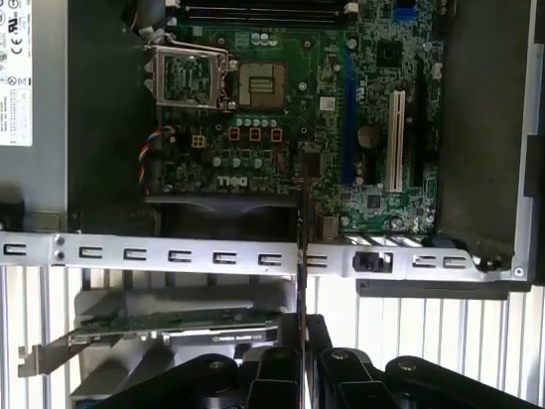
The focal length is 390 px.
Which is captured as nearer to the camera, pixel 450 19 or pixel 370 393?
pixel 370 393

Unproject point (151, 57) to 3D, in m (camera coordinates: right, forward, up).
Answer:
(-0.098, 0.318, 0.120)

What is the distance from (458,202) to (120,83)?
271 millimetres

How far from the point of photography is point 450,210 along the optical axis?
327 mm

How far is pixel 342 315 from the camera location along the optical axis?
36.3cm

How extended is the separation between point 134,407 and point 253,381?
28mm

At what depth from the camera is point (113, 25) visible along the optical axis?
258mm

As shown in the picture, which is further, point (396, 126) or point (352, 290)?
point (352, 290)

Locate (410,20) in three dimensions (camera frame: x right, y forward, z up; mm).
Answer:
(119, 337, 159)

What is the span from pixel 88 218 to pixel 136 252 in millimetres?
57

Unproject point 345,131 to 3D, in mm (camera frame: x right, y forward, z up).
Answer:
(64, 342, 64)

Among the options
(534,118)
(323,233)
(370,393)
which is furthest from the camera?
(323,233)

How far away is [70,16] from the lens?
204 mm

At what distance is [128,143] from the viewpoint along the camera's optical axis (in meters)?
0.290

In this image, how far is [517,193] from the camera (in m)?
0.199

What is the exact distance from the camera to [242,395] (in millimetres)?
104

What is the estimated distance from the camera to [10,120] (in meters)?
0.203

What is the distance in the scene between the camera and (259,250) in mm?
191

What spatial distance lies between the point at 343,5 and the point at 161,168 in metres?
0.210

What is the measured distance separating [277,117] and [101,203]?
0.167 m

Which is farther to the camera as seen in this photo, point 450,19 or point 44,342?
point 44,342

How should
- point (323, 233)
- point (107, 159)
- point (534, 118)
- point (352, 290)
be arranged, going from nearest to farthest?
point (534, 118)
point (107, 159)
point (323, 233)
point (352, 290)

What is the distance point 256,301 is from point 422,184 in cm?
18.3
